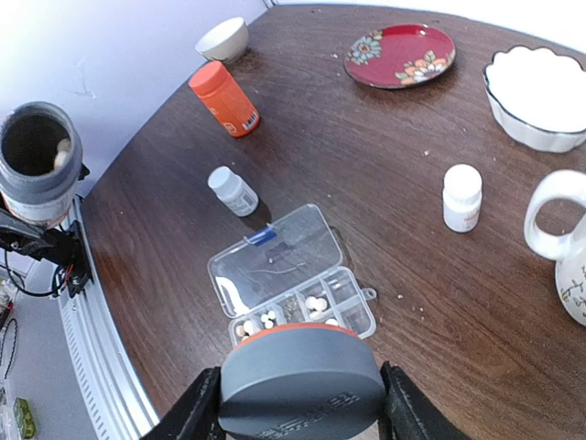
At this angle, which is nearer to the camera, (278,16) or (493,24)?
(493,24)

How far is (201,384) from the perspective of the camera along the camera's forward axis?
0.259ft

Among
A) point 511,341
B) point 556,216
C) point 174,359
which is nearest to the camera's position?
point 511,341

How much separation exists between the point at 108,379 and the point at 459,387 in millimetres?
417

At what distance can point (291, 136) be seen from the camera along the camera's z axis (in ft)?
1.295

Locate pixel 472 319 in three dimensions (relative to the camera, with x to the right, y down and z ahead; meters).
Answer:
(0.139, 0.081, 0.212)

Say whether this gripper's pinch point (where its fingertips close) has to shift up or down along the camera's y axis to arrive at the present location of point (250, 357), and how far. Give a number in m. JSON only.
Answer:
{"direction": "up", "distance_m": 0.018}

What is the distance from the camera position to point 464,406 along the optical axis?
18.2 centimetres

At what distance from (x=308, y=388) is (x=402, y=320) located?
0.191m

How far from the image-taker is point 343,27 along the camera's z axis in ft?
1.599

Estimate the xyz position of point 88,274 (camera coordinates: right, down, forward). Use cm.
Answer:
(-36.4, 9.9, 45.1)

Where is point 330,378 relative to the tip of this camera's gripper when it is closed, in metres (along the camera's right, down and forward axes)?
(0.006, -0.015, -0.022)

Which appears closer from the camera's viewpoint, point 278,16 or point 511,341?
point 511,341

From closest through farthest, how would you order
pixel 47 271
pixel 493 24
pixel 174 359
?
pixel 174 359 < pixel 493 24 < pixel 47 271

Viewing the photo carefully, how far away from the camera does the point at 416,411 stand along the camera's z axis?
6.4cm

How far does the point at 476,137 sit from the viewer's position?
28.4cm

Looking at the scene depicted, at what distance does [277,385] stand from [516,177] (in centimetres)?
29.0

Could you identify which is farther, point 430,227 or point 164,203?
point 164,203

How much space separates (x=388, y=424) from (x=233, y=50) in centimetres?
63.7

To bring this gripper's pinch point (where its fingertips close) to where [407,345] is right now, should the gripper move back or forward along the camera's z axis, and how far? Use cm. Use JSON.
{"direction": "forward", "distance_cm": 13.3}

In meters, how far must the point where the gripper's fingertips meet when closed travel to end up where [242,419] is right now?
0.025

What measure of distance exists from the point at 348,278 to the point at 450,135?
0.187 metres

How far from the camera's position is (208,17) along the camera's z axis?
657mm

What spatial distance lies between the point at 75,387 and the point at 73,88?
601mm

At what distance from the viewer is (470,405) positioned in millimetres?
181

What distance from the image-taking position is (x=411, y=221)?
0.275 m

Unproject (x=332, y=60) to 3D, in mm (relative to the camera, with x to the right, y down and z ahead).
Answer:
(55, -247, 446)
